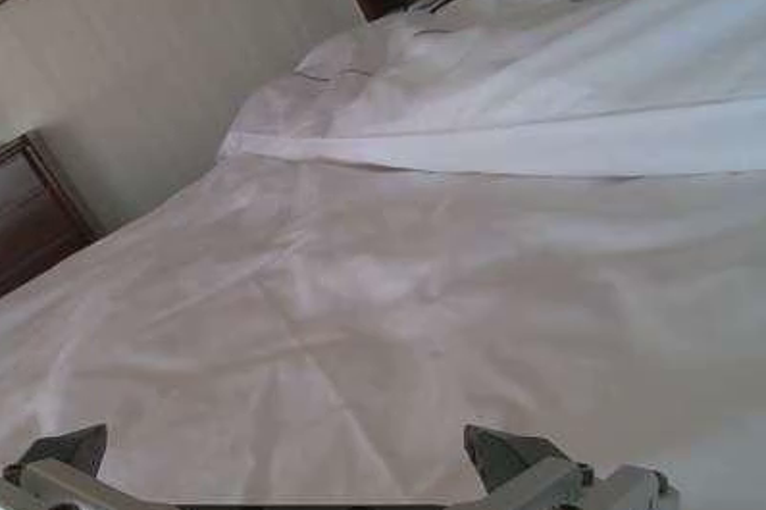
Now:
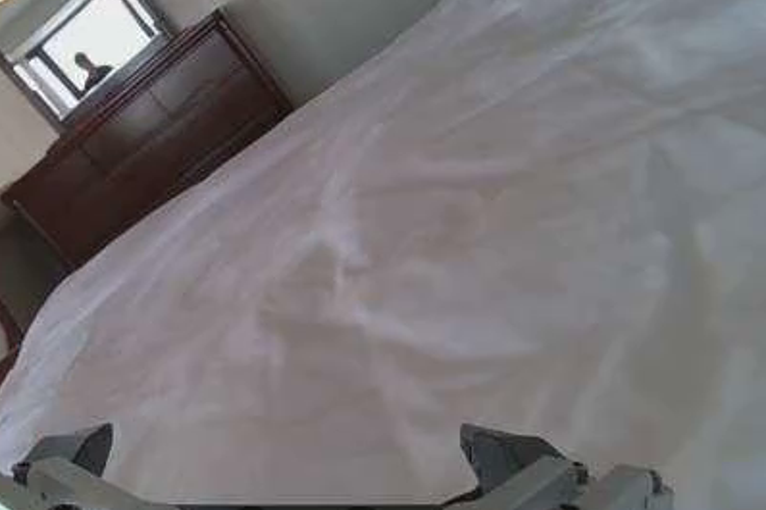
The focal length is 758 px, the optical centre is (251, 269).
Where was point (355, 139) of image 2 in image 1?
[92, 309]
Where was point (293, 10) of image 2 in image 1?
[102, 141]
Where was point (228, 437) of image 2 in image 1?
out of view
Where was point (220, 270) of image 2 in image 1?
out of view
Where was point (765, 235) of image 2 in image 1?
[303, 468]
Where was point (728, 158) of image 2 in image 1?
[307, 395]
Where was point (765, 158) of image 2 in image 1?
[324, 400]
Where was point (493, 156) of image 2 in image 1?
[176, 356]
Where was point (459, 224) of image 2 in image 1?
[134, 418]
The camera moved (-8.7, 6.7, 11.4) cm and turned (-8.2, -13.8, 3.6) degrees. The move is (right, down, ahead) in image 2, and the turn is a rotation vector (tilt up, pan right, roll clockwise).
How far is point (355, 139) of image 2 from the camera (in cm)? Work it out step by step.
In image 1: (92, 309)
Lens distortion: small
Without the rotation = (92, 309) rotated by (8.2, 13.8, -3.6) degrees = (276, 204)
Shift in x = 276 - 355 = -79 px
Pixels from centre = 276 - 251 = 25 px
Depth = (focal length × move right - pixels from centre × move ahead) / shift = (758 × (-8.7) - 25 × 11.4) / (-79) = (-6594.6 - 285) / (-79) = -6879.6 / (-79) = 87.1 cm
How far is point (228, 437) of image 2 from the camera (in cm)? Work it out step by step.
In image 1: out of view, so can't triangulate
Estimated depth ≈ 51.9 cm
